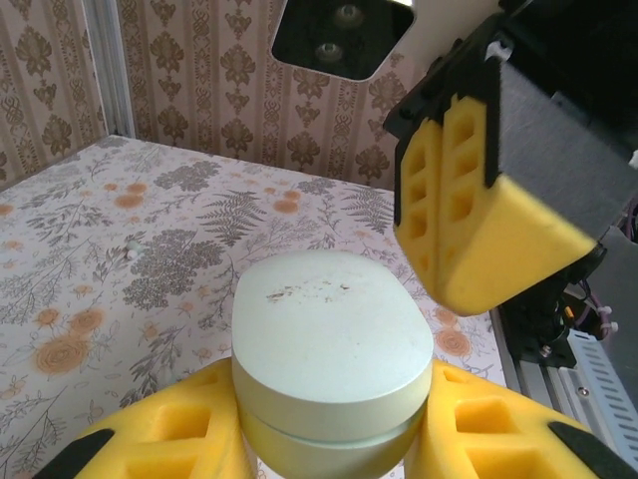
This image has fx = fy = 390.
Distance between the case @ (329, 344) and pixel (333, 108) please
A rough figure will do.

approx. 71 centimetres

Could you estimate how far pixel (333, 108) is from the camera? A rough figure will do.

approx. 73 centimetres

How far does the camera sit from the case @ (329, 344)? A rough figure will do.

approx. 7 centimetres

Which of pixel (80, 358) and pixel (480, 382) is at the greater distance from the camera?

pixel (80, 358)

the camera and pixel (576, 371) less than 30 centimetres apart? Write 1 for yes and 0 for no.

0

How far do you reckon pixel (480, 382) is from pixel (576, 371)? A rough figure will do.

approx. 45 centimetres

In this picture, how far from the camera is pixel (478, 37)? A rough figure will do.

approx. 12 centimetres

